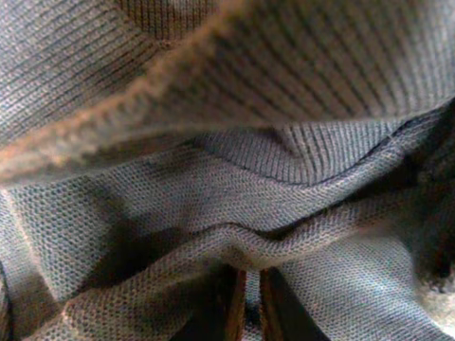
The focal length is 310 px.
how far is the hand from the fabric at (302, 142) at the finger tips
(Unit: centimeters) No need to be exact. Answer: 5
